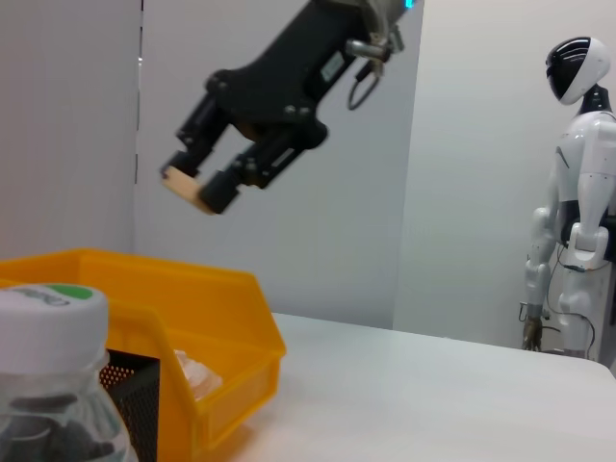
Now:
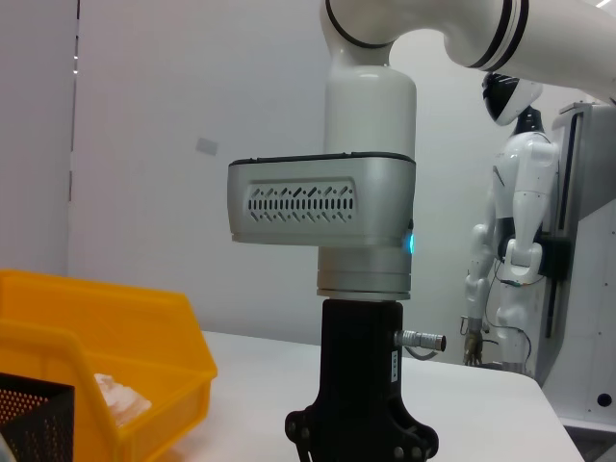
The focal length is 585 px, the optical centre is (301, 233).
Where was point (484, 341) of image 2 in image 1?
[544, 328]
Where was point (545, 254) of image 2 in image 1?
[611, 238]
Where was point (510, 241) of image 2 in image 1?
[575, 224]
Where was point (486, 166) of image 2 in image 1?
[551, 147]
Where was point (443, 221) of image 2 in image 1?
[501, 205]
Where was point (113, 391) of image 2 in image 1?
[186, 366]
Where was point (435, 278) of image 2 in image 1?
[493, 263]
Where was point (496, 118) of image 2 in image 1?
[560, 97]
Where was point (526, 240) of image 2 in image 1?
[591, 223]
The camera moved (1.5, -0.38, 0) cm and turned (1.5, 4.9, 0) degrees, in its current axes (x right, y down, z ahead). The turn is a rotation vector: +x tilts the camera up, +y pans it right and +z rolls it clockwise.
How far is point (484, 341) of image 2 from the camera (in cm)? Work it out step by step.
Match in image 1: (544, 328)
Lens distortion: small
With the camera's turn undone = (544, 328) rotated by (-1.5, -4.9, 0) degrees = (488, 341)
Parallax in x = 488 - 484 = 4 px, too small to triangulate
Depth by eye: about 233.9 cm
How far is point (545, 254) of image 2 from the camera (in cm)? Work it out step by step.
Match in image 1: (611, 238)
Lens distortion: small
With the camera's turn undone = (611, 238) rotated by (-1.5, -4.9, 0) degrees = (550, 253)
Parallax in x = 550 - 545 = 5 px, too small to triangulate
Depth by eye: about 183.3 cm
